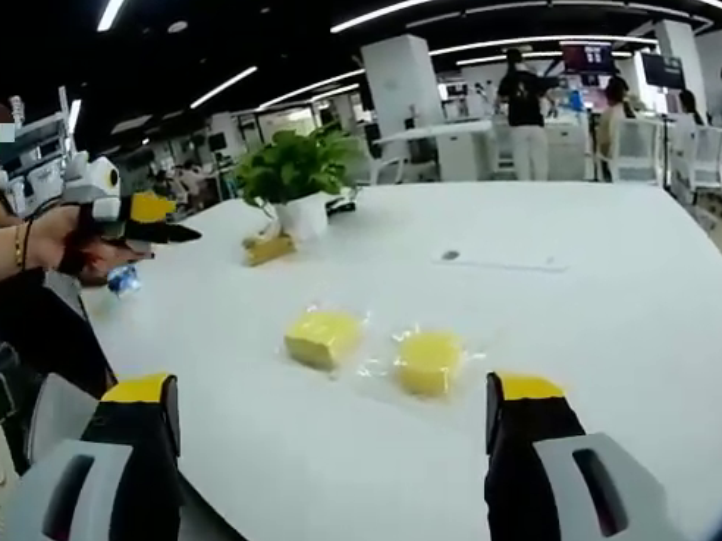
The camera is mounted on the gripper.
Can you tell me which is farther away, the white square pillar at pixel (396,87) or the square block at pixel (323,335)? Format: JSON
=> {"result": "white square pillar"}
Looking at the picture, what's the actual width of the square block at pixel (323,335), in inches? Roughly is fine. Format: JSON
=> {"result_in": 4}
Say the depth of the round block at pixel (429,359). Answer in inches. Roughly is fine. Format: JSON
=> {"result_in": 13}
